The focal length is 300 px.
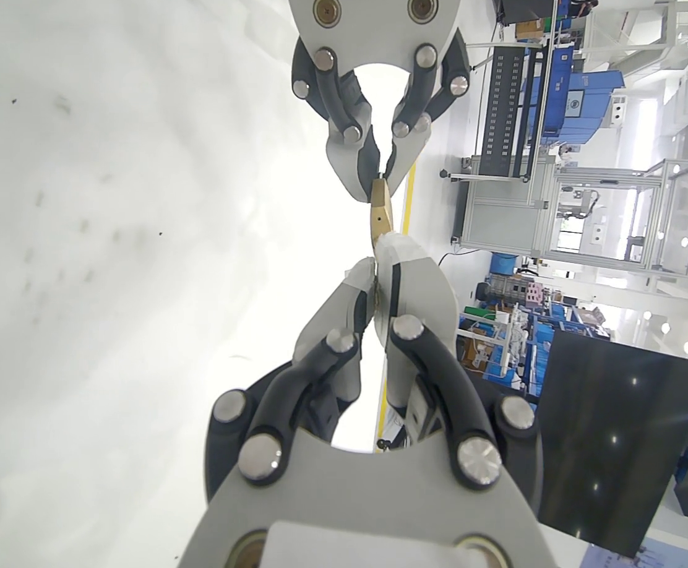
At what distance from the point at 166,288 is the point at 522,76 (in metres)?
2.918

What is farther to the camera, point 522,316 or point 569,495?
point 522,316

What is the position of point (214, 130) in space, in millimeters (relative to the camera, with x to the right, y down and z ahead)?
(-92, -108, 199)

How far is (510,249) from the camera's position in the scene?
110.76 inches

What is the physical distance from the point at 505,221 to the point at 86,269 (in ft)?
10.582

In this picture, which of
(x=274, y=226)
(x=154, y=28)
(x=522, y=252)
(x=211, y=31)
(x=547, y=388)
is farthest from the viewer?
(x=522, y=252)

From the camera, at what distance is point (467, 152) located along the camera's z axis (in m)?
3.089

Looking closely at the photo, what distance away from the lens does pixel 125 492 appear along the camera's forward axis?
21.5 cm

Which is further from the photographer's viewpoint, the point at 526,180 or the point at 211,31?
the point at 526,180

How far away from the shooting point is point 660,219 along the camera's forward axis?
88.42 inches

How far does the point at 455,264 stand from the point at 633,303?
13.508ft

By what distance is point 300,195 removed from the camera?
28.2cm

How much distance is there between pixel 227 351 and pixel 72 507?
13.9 centimetres

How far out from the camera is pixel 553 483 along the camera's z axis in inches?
75.99

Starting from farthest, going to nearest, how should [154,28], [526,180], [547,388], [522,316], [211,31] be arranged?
[522,316] → [526,180] → [547,388] → [211,31] → [154,28]

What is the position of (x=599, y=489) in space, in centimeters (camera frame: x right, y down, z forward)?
(162.4, 133.0, 178.2)

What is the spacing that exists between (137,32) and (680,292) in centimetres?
761.9

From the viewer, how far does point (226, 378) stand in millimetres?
265

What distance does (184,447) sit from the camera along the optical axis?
24.7 centimetres

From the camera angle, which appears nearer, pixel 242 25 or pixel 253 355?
pixel 242 25

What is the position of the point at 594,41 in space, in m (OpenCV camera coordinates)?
(5.011, -4.816, 4.815)

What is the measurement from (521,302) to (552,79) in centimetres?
402.0

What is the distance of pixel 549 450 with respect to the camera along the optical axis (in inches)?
75.47
